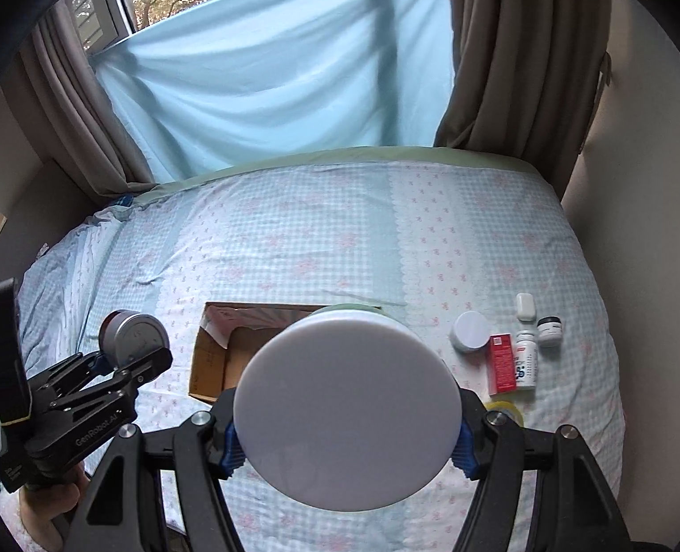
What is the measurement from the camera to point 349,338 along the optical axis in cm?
7.2

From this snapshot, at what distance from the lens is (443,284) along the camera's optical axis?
1.637 feet

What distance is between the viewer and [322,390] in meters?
0.071

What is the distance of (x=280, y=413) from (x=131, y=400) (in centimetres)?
13.3

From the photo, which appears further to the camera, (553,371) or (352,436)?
(553,371)

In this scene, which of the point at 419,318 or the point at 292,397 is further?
the point at 419,318

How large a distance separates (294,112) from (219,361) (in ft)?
2.749

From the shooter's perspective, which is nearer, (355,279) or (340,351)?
(340,351)

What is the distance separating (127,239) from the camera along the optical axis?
2.416 ft

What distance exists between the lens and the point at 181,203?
0.750m

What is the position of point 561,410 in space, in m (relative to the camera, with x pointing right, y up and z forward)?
(0.407, -0.239, 0.327)

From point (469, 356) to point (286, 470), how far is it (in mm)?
444

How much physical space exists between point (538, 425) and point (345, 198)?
0.641 meters

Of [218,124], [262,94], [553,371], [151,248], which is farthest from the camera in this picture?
[218,124]

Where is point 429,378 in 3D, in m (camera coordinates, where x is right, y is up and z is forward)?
(0.025, -0.029, 0.070)

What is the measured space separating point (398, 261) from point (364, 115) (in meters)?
0.628

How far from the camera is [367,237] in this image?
1.899 feet

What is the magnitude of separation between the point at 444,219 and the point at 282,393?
585mm

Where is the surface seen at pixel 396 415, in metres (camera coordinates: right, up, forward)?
(0.016, -0.040, 0.069)

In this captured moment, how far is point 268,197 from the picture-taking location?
0.686 metres

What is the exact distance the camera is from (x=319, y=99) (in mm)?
796

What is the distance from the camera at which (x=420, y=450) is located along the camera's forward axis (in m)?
0.067

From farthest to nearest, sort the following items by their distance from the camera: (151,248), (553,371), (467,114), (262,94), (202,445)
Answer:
(262,94), (151,248), (467,114), (553,371), (202,445)
